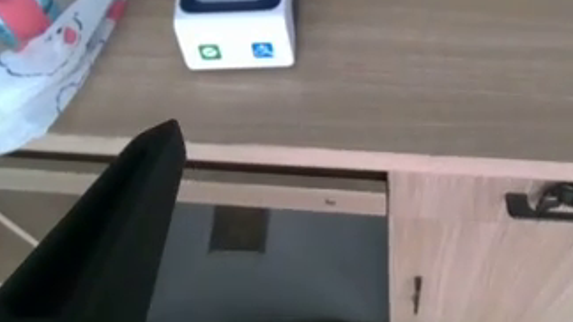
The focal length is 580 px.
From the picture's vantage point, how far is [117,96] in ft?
1.71

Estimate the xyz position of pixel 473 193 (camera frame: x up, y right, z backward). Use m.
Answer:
(-0.030, 0.171, -0.516)

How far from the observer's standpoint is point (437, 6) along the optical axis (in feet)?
1.73

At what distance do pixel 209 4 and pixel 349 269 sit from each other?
30.63 inches

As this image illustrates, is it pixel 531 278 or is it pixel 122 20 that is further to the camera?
pixel 531 278

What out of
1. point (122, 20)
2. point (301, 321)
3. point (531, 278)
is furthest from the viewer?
point (301, 321)

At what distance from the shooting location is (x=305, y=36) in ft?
1.73

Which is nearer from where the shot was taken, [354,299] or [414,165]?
[414,165]

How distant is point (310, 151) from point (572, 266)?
0.39 metres

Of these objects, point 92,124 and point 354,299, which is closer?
point 92,124

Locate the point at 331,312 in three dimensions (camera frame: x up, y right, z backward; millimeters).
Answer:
(-291, 88, -1115)

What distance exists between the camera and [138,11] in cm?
57.4

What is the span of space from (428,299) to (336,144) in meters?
0.45

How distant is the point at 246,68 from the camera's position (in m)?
0.52

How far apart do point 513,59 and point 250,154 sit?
24.0 centimetres

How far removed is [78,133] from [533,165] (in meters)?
0.37

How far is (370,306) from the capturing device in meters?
1.11

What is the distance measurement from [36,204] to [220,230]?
1.460 feet

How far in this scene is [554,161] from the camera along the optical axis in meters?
0.43

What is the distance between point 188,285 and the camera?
1.19m

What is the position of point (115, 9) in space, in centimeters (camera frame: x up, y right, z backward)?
(13.8, -15.4, -55.7)

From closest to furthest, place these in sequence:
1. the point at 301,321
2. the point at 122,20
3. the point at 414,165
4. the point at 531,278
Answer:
1. the point at 414,165
2. the point at 122,20
3. the point at 531,278
4. the point at 301,321

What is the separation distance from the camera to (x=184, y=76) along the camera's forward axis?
20.57 inches
